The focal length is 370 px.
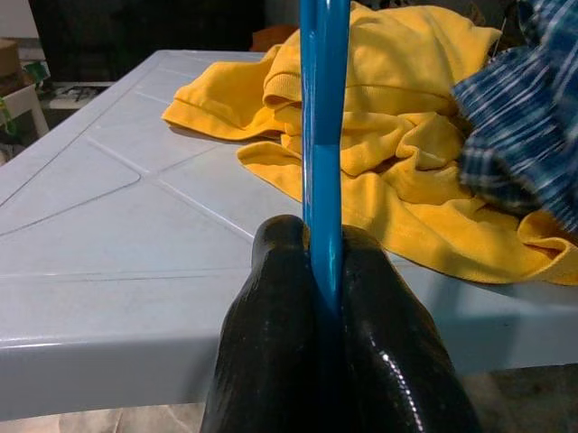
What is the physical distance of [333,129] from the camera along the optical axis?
0.271 feet

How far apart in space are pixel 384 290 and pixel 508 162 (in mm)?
156

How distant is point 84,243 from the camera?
188mm

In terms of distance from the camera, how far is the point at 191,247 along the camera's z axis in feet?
0.614

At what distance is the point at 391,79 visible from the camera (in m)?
0.242

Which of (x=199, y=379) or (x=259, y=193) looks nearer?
(x=199, y=379)

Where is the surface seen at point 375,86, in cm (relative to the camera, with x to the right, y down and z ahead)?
(5.6, -8.7, 24.2)

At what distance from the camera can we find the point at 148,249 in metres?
0.185

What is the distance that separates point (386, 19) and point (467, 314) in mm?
215

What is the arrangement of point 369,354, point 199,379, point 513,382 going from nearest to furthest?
1. point 369,354
2. point 199,379
3. point 513,382

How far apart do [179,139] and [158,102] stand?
13.2 cm

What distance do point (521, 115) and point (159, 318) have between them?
0.637 feet

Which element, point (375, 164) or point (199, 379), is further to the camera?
point (375, 164)

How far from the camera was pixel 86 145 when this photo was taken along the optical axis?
299 millimetres

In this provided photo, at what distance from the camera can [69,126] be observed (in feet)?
1.096

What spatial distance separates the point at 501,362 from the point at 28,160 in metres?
0.326

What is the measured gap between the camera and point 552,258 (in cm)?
17.7

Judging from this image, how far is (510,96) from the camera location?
18.6cm

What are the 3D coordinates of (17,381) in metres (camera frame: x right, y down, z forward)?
(-0.103, 0.062, 0.138)

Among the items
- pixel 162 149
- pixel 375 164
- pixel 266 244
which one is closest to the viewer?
pixel 266 244

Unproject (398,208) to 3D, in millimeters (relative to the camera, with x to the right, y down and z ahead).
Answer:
(60, -4, 206)

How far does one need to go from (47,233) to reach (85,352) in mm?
88

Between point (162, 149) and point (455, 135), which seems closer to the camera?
point (455, 135)
